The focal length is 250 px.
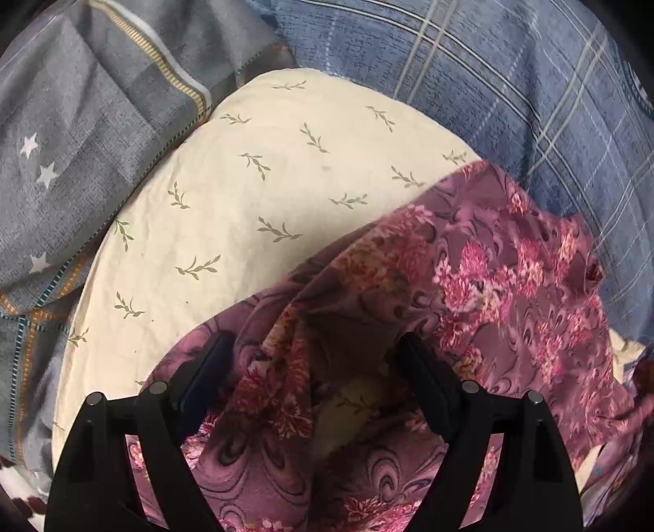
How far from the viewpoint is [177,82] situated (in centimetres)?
12.0

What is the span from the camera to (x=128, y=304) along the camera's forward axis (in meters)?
0.098

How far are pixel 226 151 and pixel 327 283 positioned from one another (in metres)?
0.094

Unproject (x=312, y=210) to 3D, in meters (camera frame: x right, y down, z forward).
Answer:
(-0.004, -0.030, 0.124)

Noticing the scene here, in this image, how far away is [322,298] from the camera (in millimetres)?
102

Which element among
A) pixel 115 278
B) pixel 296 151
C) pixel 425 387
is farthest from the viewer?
pixel 296 151

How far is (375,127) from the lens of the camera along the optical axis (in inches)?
5.61

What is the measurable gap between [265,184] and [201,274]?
0.182 feet

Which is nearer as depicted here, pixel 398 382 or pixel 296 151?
pixel 398 382

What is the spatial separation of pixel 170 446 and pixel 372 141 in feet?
0.568

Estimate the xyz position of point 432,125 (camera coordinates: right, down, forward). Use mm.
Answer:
(85, -108, 153)

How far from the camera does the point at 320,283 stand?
10.2 cm

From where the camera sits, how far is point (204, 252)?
0.109m

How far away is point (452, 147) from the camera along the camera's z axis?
6.04 inches

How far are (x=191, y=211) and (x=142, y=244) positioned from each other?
32mm

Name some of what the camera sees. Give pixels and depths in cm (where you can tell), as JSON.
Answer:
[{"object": "blue plaid bedcover", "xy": [491, 82]}, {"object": "grey star-print cloth", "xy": [74, 143]}, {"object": "purple-pink floral garment", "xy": [470, 287]}, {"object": "cream pillow", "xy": [254, 176], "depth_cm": 12.3}]

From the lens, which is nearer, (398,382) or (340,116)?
(398,382)

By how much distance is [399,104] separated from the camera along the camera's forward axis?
0.150 m
